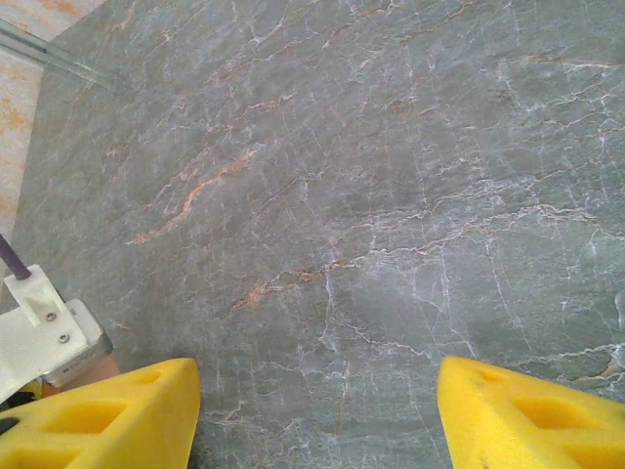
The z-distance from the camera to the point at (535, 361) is 16.1 cm.
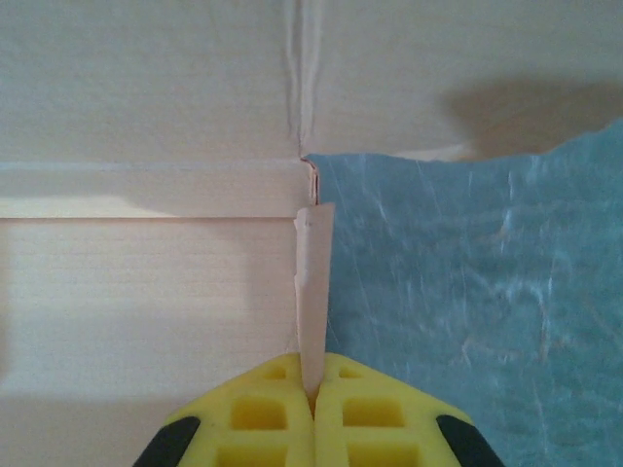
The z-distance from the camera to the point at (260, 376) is 7.9 cm.
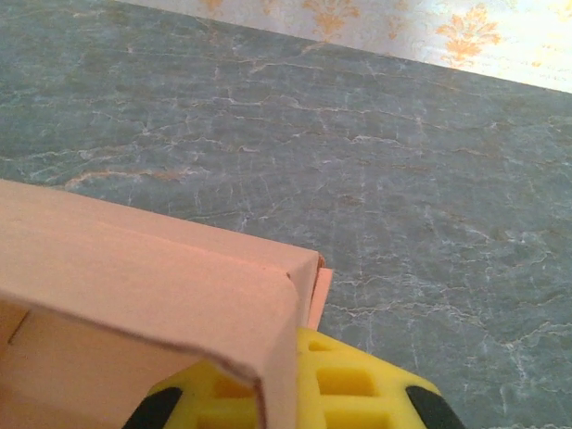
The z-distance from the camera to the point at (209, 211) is 24.5 cm.
